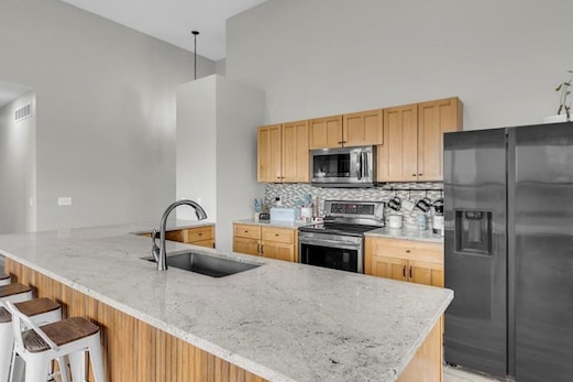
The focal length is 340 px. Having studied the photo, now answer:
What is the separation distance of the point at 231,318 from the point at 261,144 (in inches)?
136

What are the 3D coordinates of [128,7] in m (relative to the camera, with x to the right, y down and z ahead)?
(-2.32, -2.70, 4.92)

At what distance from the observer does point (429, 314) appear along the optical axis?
124cm

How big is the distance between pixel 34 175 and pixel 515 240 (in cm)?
553

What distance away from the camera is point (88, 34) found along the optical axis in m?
5.08

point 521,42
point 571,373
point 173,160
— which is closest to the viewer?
point 571,373

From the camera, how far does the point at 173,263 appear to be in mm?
2198

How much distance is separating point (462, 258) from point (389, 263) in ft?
2.03

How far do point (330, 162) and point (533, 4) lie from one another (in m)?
2.28

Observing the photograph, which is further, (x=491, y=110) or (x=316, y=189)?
(x=316, y=189)

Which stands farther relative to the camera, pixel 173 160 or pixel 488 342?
pixel 173 160

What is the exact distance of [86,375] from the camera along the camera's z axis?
1.96m

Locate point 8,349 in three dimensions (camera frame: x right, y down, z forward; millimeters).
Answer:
(-1500, 852, 1838)

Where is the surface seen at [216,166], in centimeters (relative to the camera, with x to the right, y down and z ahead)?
(-86, -30, 415)

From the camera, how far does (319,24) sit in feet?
14.1

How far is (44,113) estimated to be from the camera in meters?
4.68

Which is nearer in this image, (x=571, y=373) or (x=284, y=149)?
(x=571, y=373)

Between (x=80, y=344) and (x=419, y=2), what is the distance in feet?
13.4

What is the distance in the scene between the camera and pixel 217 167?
4.15m

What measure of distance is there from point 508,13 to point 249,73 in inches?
127

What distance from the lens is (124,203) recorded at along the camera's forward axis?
5596mm

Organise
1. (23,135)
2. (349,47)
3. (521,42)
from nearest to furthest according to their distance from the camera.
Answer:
(521,42) → (349,47) → (23,135)

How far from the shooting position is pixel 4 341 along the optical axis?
1838 mm
